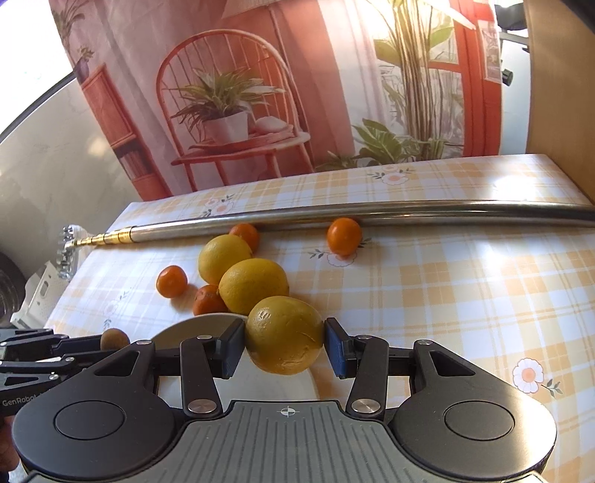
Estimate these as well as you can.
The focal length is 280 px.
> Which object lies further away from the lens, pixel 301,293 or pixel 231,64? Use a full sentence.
Of pixel 301,293 and pixel 231,64, the one farther from the camera is pixel 231,64.
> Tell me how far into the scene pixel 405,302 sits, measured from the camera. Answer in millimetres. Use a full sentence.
The depth of pixel 405,302 is 227 mm.
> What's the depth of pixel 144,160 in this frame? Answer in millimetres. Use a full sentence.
Relative to the camera, pixel 144,160 sits at a depth of 847 mm.
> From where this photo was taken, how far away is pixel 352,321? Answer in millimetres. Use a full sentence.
Pixel 352,321 sits 232 mm from the camera.
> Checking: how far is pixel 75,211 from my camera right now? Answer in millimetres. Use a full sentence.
The range from the camera to pixel 75,211 is 1055 mm.
